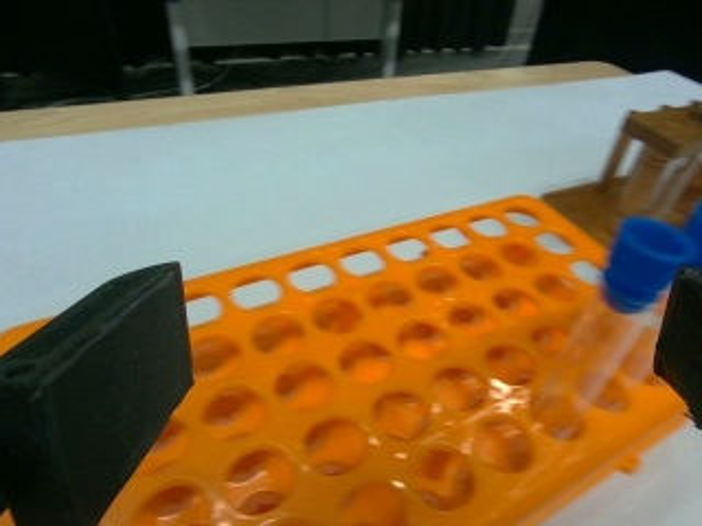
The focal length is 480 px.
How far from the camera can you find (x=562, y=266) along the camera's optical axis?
205 mm

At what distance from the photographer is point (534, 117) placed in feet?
1.454

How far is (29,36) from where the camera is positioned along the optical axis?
1.595 metres

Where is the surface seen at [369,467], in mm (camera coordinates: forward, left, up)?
(133, -5, -57)

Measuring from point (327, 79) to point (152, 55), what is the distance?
731mm

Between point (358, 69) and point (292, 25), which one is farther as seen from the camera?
point (358, 69)

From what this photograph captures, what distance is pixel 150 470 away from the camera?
13.2 centimetres

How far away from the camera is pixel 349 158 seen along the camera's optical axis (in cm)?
35.8

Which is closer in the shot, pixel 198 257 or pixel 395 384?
pixel 395 384

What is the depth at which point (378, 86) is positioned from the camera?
52.2 centimetres

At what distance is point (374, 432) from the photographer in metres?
0.141

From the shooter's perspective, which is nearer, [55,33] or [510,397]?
[510,397]

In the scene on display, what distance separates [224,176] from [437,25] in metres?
2.390

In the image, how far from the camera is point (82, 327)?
0.225 ft

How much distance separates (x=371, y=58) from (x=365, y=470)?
240.0 centimetres

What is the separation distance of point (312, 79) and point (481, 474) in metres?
2.123

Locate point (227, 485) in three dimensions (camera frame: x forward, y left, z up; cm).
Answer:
(12.9, 3.3, -6.0)

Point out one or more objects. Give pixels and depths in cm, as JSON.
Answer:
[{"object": "orange rack", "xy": [374, 362], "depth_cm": 16.4}]
